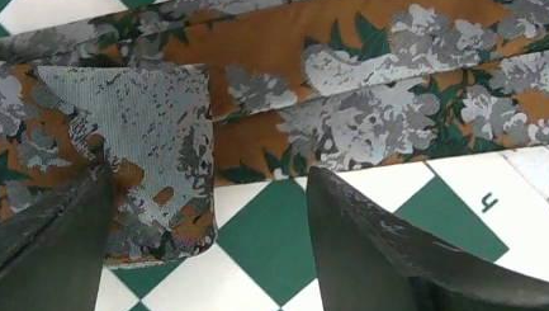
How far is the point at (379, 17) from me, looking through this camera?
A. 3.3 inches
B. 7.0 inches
B
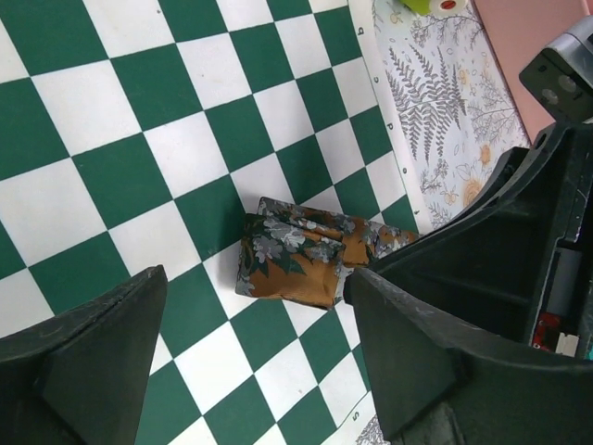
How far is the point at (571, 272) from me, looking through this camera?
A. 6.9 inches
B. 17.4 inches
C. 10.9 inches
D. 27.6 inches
A
